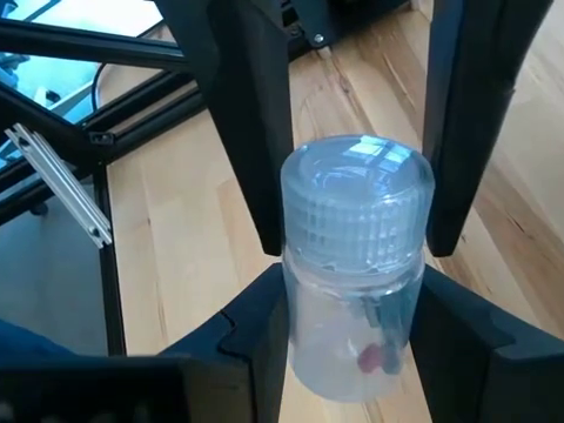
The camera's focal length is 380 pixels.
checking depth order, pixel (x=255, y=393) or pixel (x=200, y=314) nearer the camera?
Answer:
Should be pixel (x=255, y=393).
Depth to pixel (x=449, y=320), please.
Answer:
I'd say 0.07 metres.
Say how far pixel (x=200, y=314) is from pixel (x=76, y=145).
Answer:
Best guess: 0.26 metres.
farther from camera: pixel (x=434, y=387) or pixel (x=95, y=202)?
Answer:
Pixel (x=95, y=202), I'd say.
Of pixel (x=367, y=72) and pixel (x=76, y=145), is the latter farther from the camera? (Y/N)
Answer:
Y.
